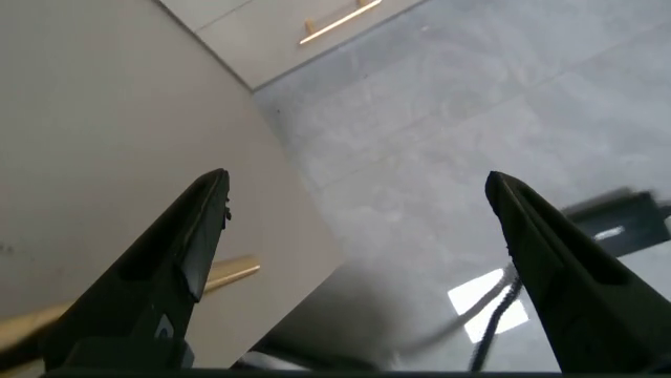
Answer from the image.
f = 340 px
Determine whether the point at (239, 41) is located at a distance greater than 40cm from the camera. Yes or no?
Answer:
yes
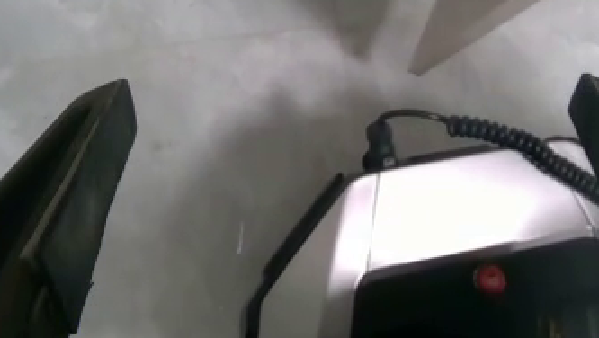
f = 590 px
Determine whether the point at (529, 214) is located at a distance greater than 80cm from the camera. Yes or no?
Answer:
no
